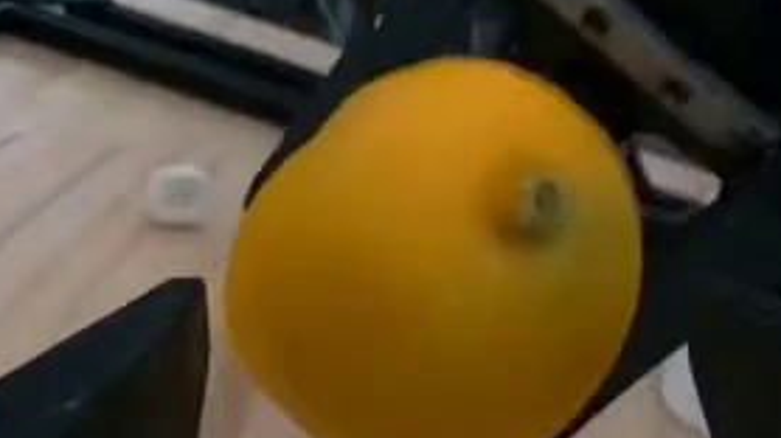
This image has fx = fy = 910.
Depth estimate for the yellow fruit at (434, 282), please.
About 4.0 in from the camera.

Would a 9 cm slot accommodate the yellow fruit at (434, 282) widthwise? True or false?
true

